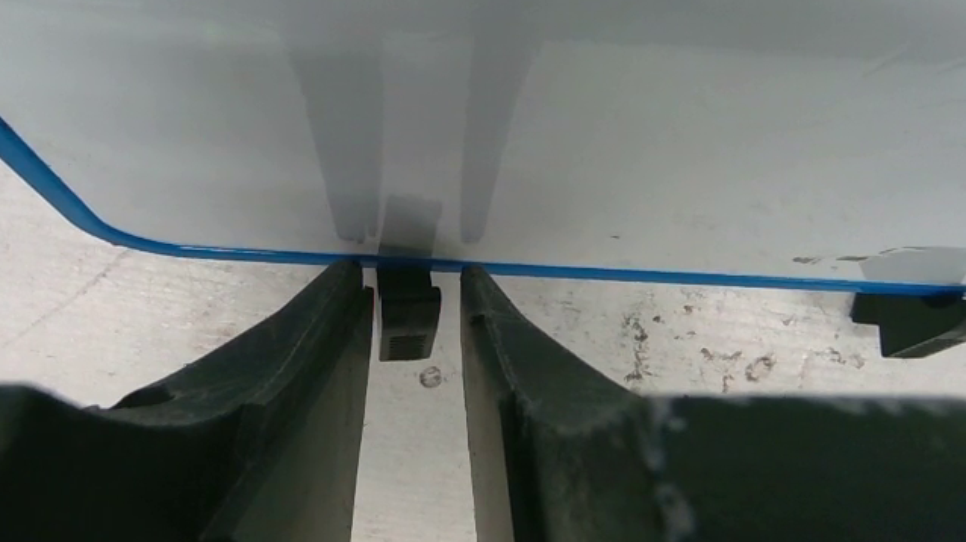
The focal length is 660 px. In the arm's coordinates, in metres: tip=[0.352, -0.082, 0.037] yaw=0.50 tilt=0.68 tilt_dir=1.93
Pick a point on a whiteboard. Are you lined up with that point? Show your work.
Whiteboard: pixel (688, 49)
Spot straight below the gripper: (407, 260)
Error right in the picture: about 0.033 m
Error up in the picture: about 0.050 m
Picture right, in the arm's axes = (cos(yaw), sin(yaw)) = (cos(0.50), sin(0.50)) = (0.878, 0.479)
Picture up, in the arm's axes = (-sin(yaw), cos(yaw)) = (-0.479, 0.878)
Move = error right * picture right + error up * picture up = 0.033 * (0.878, 0.479) + 0.050 * (-0.479, 0.878) = (0.005, 0.060) m
New position = tip + move = (0.352, -0.082) + (0.005, 0.060) = (0.357, -0.022) m
Length of the move = sqrt(0.005^2 + 0.060^2) = 0.060 m
Lined up (within 0.02 m)? 0.060 >= 0.02, so no
